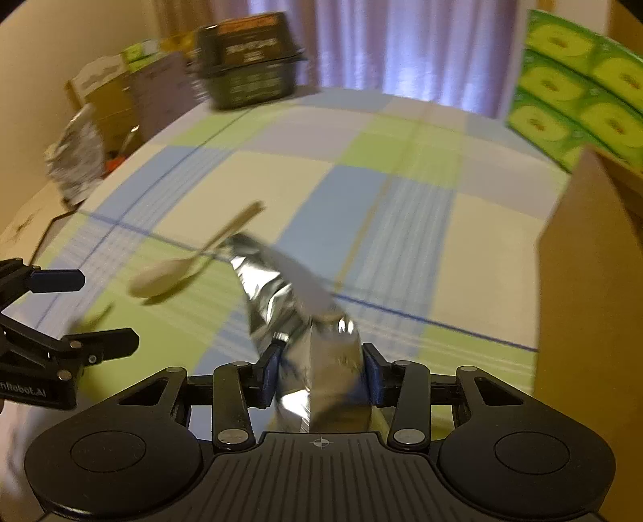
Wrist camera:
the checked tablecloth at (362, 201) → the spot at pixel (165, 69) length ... 1159 mm
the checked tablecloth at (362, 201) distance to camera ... 297 mm
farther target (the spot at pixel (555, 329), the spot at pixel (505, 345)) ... the spot at pixel (505, 345)
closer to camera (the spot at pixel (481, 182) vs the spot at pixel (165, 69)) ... the spot at pixel (481, 182)
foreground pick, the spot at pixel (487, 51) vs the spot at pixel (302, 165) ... the spot at pixel (302, 165)
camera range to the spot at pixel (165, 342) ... 213 mm
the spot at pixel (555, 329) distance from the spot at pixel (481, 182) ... 215 mm
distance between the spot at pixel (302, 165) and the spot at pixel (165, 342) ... 248 mm
